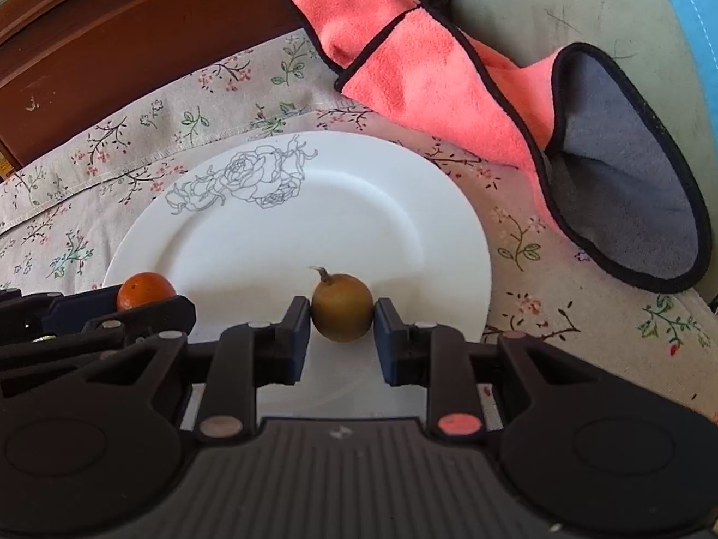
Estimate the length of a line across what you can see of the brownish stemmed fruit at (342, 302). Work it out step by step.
True size ≈ 2.5 cm
Endpoints: (341, 342), (343, 273)
Size in the image = √((343 - 341)² + (342 - 273)²) = 69 px
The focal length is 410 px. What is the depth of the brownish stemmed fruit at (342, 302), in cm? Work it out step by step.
Depth = focal length × true size / size in the image = 410 × 2.5 / 69 = 14.9 cm
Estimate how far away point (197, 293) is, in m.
0.20
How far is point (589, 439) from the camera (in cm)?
4.7
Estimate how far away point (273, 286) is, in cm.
19.8
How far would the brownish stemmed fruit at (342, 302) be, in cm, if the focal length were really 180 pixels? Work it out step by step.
Depth = focal length × true size / size in the image = 180 × 2.5 / 69 = 6.5 cm
